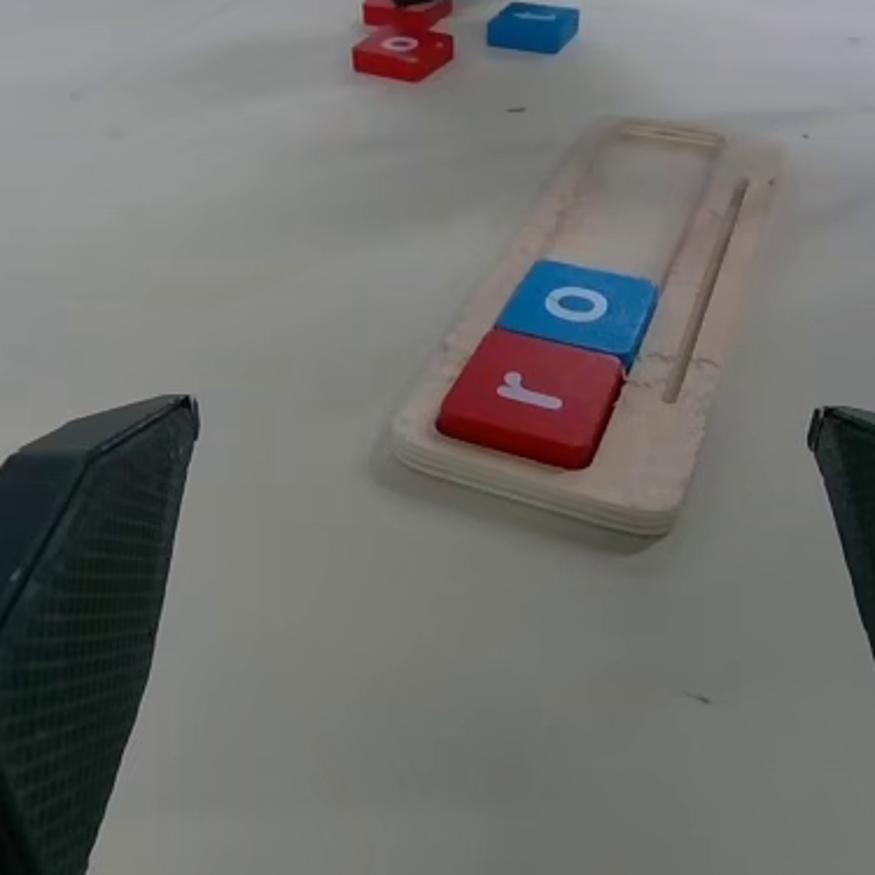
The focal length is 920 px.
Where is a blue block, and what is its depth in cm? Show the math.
Pixel: (598, 311)
Opposite edges: (518, 288), (646, 324)
Span in pixels = √((646 − 518)² + (324 − 288)²) = 133 px
True span ≈ 3.0 cm
Depth = focal length × true span / span in pixels = 920 × 3.0 / 133 = 20.8 cm
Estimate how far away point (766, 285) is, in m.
0.22
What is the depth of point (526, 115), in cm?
30.7
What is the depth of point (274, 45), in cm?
36.4
